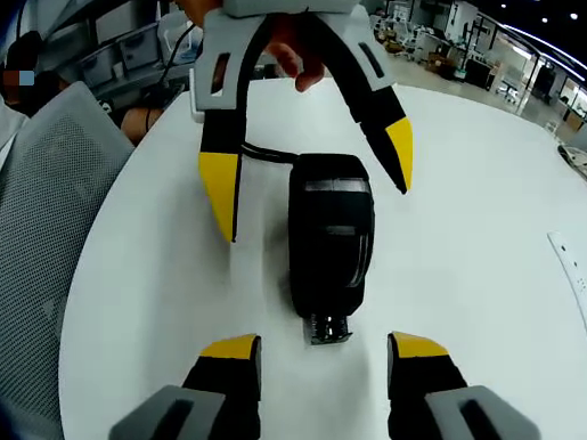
The z-distance from the camera to the point at (314, 399) is 121 millimeters.
Out of the point at (474, 265) and the point at (470, 185), closest to the camera is the point at (474, 265).
Straight-line distance, the point at (189, 222) to the point at (470, 185): 323 millimeters.
Between the point at (279, 82) and the point at (399, 342), the one lying at greater depth is the point at (279, 82).
From the viewpoint of this photo, the point at (421, 87) is 2555 millimeters away.
The straight-line distance between the point at (421, 87) and the point at (314, 399) is 3513 millimeters.
